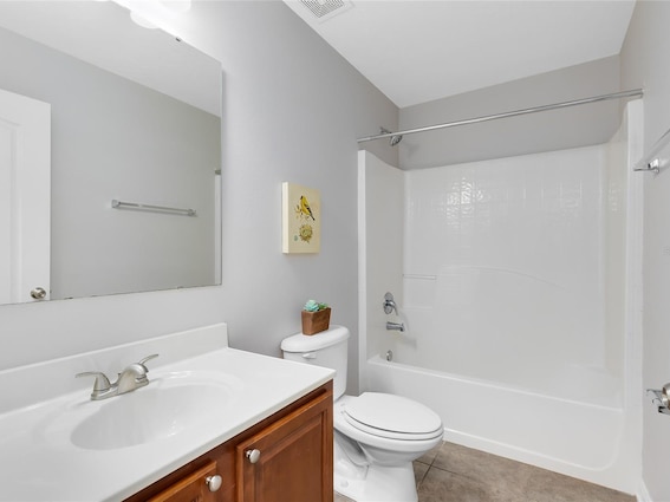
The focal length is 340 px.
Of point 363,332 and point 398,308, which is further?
point 398,308

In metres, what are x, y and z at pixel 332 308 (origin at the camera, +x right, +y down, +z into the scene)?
(-0.02, 0.35, 2.09)

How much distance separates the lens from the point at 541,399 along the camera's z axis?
6.09 ft

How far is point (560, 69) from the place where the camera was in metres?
2.44

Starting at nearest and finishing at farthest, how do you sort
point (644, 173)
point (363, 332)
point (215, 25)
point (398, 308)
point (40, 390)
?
point (40, 390) < point (215, 25) < point (644, 173) < point (363, 332) < point (398, 308)

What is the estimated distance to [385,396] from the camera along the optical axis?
5.92 ft

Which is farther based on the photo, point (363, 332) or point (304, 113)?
point (363, 332)

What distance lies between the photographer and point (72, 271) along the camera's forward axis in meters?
0.95

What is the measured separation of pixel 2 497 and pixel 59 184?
73cm

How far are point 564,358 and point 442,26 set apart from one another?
2243mm

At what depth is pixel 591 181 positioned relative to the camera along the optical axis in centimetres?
231

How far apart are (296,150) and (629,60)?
1.95 meters

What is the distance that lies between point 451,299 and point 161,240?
7.34 feet

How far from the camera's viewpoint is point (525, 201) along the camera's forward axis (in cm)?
252

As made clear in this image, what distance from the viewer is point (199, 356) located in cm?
125

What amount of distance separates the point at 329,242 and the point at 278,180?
0.54 m

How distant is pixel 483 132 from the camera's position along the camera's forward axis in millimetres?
2717

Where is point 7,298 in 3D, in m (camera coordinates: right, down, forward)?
(-0.81, 0.12, 0.83)

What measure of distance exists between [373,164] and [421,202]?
2.08ft

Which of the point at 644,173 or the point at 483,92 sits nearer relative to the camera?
the point at 644,173

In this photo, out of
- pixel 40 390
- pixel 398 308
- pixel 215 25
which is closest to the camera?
pixel 40 390

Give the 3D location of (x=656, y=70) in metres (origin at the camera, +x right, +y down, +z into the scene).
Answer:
(1.33, -0.75, 1.45)

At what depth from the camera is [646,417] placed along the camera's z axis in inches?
63.0
